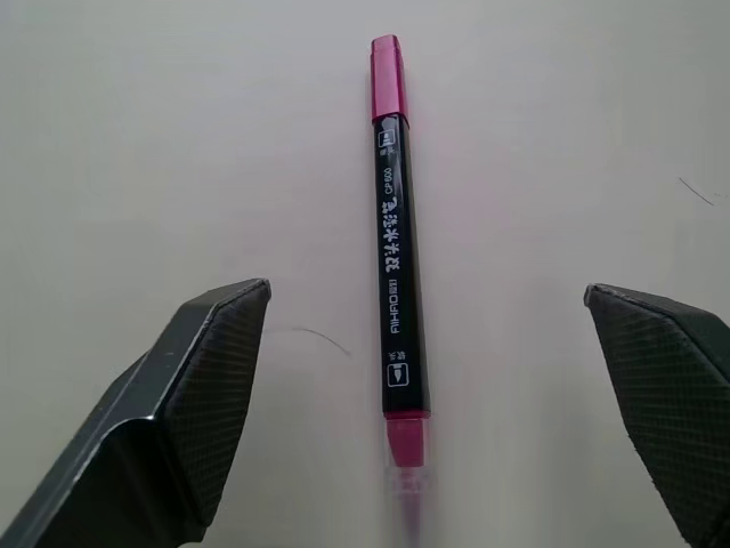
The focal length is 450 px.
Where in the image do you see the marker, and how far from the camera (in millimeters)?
(398, 263), 121 millimeters

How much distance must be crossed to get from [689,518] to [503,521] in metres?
0.046

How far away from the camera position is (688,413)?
6.8 centimetres

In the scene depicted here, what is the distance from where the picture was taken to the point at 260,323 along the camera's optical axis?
0.093 m

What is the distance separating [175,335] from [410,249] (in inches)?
2.78

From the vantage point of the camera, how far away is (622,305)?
0.086 metres

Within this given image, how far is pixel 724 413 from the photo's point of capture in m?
0.061

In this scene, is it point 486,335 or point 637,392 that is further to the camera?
point 486,335

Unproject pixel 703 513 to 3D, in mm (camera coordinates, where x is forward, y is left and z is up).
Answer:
(66, -51, -35)

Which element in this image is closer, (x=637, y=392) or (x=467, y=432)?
(x=637, y=392)

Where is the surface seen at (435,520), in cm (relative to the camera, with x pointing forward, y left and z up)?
(10.7, -1.8, -5.9)

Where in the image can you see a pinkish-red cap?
[386,77]

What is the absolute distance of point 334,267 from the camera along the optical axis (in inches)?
5.14

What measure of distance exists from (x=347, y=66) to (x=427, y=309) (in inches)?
3.44

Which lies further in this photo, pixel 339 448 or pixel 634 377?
pixel 339 448

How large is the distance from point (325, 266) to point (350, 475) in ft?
0.184

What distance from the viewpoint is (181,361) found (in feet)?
0.208

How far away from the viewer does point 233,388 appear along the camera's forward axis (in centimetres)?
7.8

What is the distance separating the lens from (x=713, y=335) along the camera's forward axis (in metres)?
0.067
